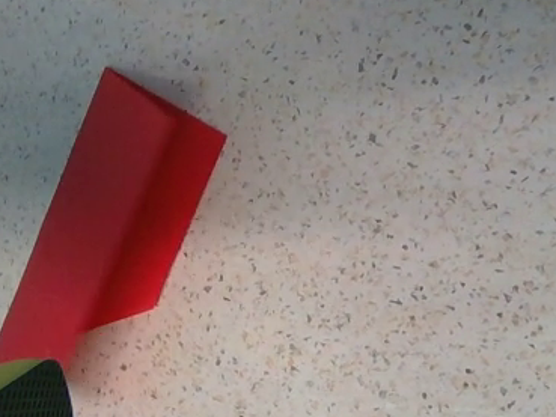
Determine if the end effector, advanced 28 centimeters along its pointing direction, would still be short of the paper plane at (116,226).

no

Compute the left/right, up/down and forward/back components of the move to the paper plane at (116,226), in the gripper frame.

left 0.106 meters, down 0.071 meters and forward 0.163 meters

